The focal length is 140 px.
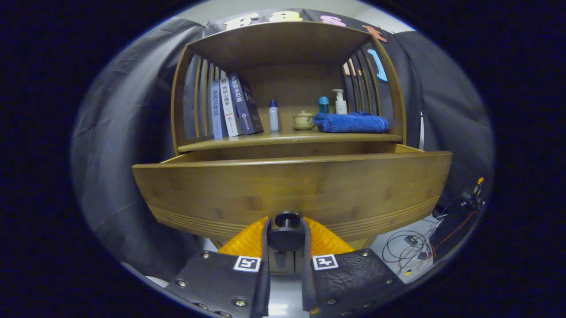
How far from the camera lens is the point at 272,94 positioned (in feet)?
1.82

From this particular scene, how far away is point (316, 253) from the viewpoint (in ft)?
0.25

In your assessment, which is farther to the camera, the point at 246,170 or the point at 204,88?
the point at 204,88

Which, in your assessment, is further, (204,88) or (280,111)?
(280,111)

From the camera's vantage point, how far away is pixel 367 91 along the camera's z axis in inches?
14.06

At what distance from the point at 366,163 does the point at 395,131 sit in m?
0.24

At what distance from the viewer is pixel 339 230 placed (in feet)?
0.48

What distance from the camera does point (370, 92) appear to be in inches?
13.76

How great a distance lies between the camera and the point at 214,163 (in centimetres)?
13.7

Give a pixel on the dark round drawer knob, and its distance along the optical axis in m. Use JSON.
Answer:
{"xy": [286, 221], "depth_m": 0.132}

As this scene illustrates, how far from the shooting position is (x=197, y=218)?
15.1cm

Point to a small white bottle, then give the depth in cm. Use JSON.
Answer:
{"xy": [274, 115], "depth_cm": 49.1}

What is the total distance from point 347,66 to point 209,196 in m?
0.67

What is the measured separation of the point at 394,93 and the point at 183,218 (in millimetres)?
494

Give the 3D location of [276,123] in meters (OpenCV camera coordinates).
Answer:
(-0.035, -0.169, 0.501)

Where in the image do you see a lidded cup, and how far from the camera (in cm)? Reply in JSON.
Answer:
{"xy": [303, 119], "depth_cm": 47.9}

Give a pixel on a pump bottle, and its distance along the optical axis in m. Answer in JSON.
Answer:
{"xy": [340, 102], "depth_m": 0.477}

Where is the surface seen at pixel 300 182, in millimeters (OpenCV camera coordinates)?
(13, 19, 136)

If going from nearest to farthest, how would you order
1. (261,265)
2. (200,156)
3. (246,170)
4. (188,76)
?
1. (261,265)
2. (246,170)
3. (200,156)
4. (188,76)

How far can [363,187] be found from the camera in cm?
13.5

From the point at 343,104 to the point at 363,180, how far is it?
0.47 m

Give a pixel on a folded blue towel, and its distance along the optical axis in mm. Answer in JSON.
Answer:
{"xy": [351, 123], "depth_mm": 299}

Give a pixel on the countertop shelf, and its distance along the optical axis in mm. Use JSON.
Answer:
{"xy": [247, 140], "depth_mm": 267}
